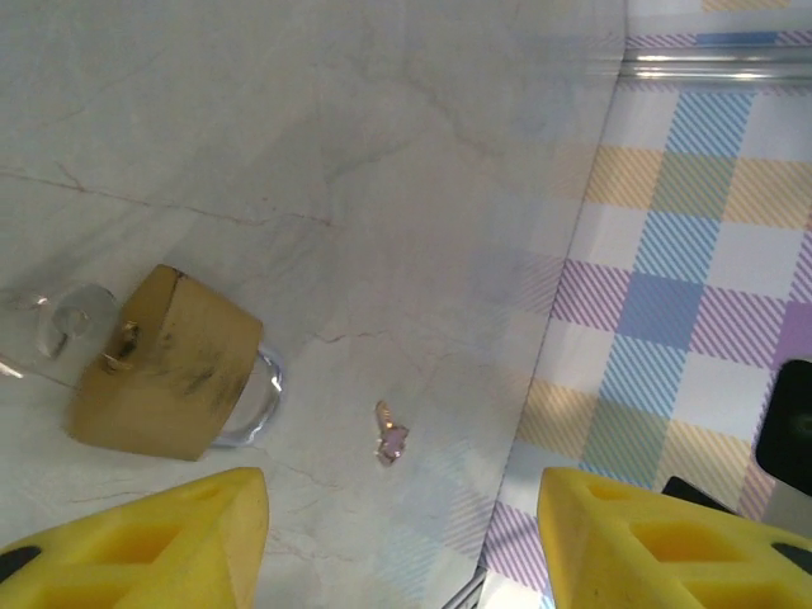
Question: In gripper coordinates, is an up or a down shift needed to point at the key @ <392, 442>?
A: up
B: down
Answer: B

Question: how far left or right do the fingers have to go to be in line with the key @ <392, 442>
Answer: left: 4 millimeters

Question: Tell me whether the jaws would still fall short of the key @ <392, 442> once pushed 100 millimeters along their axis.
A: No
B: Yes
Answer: B

